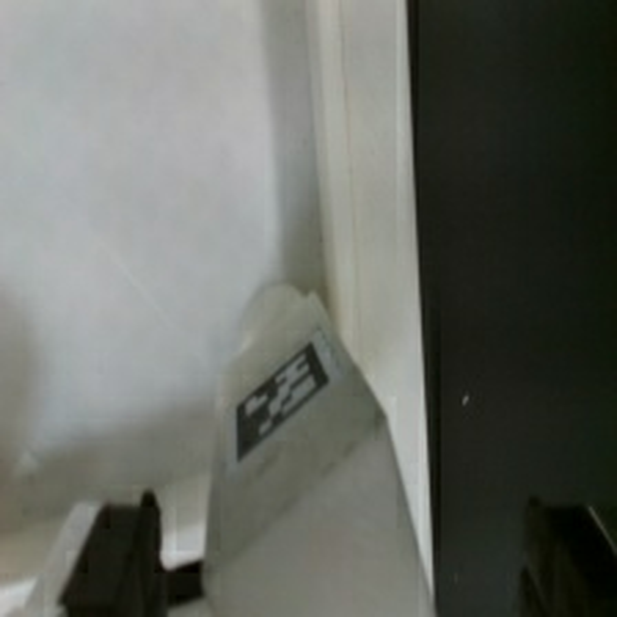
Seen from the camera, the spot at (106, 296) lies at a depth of 6.0 in.
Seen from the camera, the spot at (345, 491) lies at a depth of 2.6 in.
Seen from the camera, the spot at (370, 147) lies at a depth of 5.3 in.
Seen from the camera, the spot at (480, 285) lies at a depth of 6.9 in.
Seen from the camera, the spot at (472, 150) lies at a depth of 6.7 in.
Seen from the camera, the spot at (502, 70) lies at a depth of 6.7 in.
